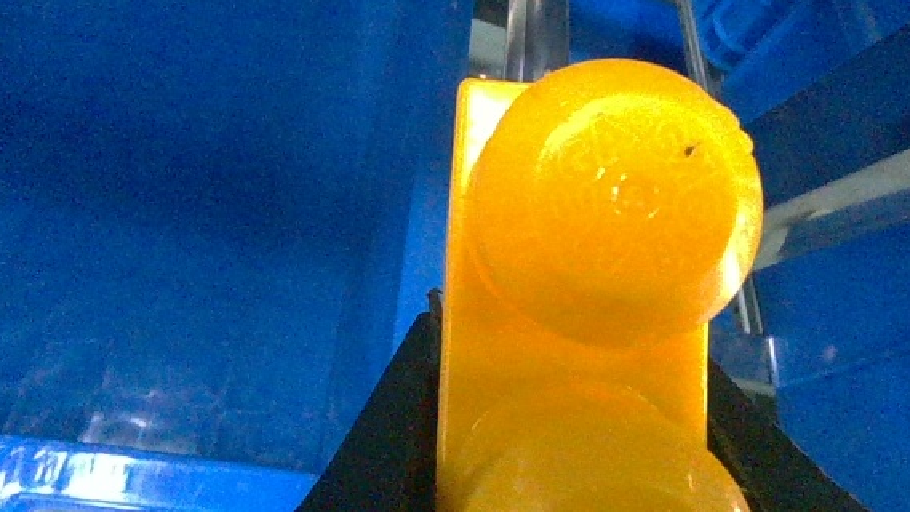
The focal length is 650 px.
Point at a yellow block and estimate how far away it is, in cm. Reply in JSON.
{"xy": [595, 277], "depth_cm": 5.9}
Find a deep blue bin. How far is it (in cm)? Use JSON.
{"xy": [197, 149], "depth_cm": 40.3}
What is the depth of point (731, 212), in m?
0.061
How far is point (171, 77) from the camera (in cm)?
42.2
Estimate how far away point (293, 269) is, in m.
0.383
